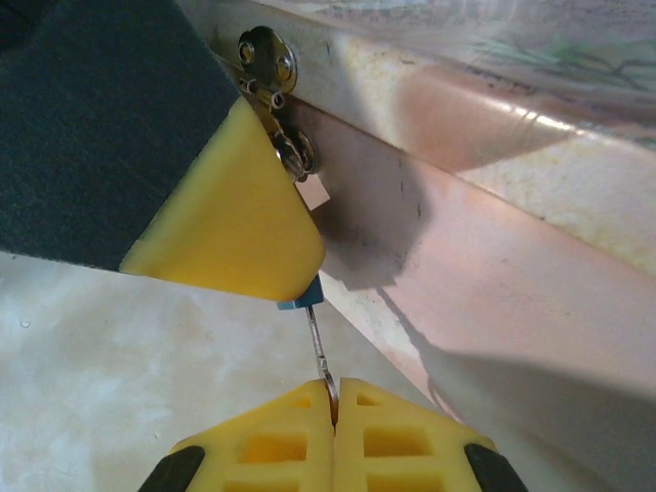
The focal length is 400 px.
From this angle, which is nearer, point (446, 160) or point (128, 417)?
point (446, 160)

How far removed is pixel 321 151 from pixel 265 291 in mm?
36

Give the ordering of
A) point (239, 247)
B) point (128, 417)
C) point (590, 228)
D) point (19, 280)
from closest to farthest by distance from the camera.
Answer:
point (590, 228) < point (239, 247) < point (128, 417) < point (19, 280)

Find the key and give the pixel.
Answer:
[320, 349]

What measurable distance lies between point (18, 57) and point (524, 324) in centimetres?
8.8

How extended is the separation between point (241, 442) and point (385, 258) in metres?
0.051

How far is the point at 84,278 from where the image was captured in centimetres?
22.0

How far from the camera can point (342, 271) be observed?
0.400 feet

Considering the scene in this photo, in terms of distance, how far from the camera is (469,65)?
0.056m

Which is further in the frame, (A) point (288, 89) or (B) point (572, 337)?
(A) point (288, 89)

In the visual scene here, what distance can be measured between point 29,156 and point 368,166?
0.058m

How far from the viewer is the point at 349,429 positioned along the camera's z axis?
6.9 centimetres

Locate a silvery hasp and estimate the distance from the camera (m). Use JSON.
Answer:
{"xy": [269, 56], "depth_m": 0.086}

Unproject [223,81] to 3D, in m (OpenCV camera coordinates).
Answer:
(-0.017, -0.028, 0.067)

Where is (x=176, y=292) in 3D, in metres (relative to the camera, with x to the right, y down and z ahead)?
(-0.076, 0.021, 0.203)

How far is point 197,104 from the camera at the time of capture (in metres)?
0.065

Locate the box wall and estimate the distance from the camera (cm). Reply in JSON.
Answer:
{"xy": [492, 277], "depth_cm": 7.0}

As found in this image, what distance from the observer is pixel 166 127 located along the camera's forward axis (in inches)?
2.48

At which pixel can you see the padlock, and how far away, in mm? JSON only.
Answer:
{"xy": [305, 298], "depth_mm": 93}

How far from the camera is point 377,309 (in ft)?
0.378

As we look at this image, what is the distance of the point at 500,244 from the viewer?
65 mm
